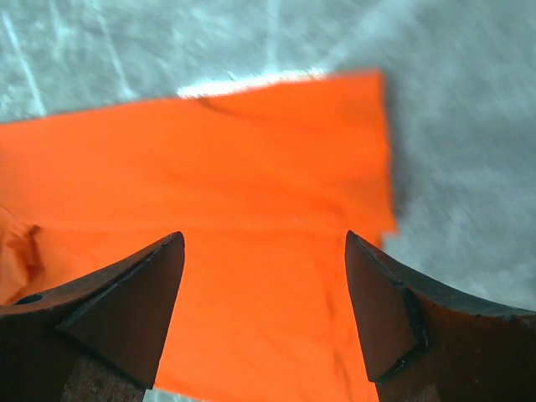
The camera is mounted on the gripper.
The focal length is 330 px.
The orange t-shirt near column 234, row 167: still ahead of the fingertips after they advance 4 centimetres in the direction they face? Yes.
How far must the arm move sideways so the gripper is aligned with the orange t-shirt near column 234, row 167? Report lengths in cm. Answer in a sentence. It's 2.7 centimetres left.
